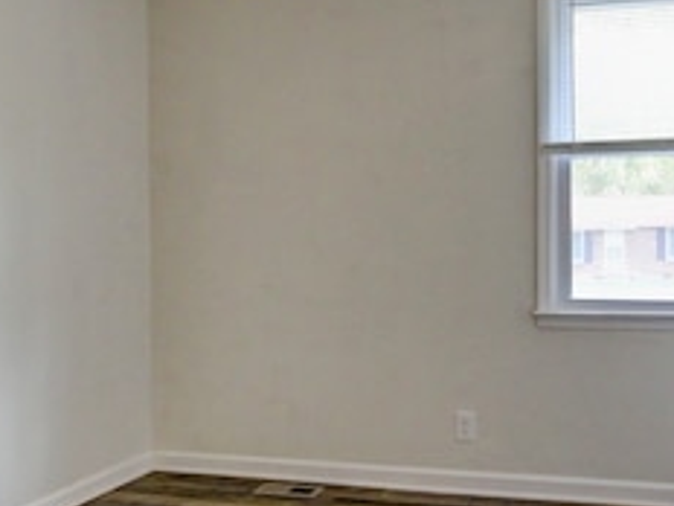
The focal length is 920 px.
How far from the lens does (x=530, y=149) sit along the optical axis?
3.87 meters

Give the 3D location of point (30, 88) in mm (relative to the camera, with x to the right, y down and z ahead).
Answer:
(-1226, -677, 3809)

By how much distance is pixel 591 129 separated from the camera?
3.81 m

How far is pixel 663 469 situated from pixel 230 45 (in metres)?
2.69

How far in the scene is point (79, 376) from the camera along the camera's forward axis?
13.7 feet

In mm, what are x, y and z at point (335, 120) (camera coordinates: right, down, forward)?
(2, -614, 4193)

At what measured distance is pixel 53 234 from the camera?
157 inches

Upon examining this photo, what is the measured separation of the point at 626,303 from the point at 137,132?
239 cm

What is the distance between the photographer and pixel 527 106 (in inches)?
152

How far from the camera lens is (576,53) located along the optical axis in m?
3.83

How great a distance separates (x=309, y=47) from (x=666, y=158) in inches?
65.9

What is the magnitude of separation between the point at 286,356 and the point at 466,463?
0.96 metres

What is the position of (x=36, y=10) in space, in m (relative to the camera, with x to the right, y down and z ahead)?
(-1.22, -1.01, 3.82)

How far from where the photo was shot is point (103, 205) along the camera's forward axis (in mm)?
4278

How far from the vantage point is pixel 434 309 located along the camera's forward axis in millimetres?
4084

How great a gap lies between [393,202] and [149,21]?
1526 millimetres

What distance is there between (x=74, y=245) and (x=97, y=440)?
0.88m

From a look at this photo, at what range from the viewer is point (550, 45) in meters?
3.81
